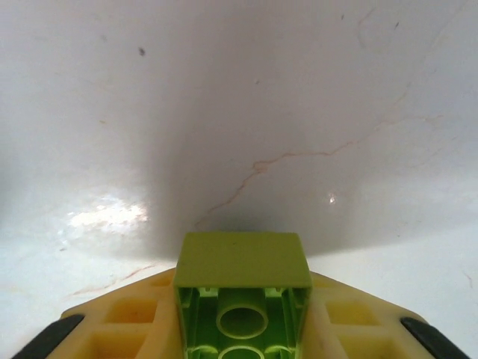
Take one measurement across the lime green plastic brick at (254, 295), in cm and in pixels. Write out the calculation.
Real span ≈ 3.2 cm
Endpoints: (176, 295), (308, 295)
Span in the image = 308 - 176 = 132 px
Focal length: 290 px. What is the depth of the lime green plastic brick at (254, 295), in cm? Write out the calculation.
Distance from the camera = focal length * real span / span in the image = 290 * 3.2 / 132 = 7.0 cm
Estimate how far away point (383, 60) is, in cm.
7.5
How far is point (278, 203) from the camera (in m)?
0.093
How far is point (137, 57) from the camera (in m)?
0.072
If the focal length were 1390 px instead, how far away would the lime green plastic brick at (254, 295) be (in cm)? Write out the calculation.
Distance from the camera = focal length * real span / span in the image = 1390 * 3.2 / 132 = 33.7 cm
